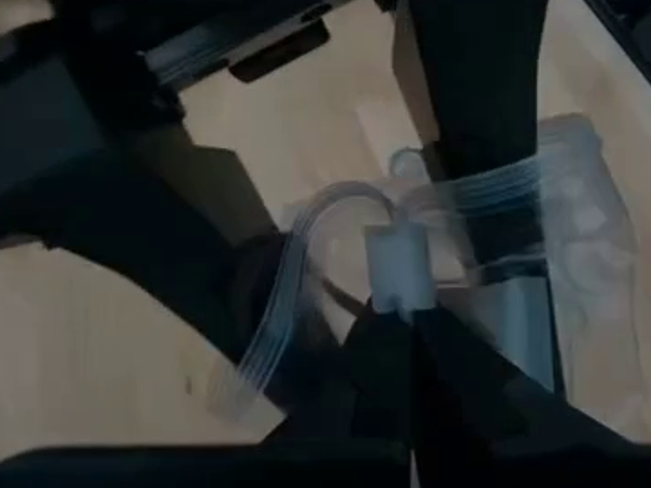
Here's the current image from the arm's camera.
The surface at (x=650, y=376) — depth (metres)?
0.325 metres
For the log: distance between the surface at (x=650, y=376) and the surface at (x=47, y=369) (metres)?
0.326 metres
Estimate depth: the surface at (x=235, y=111). I need it in metres.
0.408 metres
Please tell me the depth of the surface at (x=496, y=257) as seen from the camera. I need it in metres.
0.100 metres
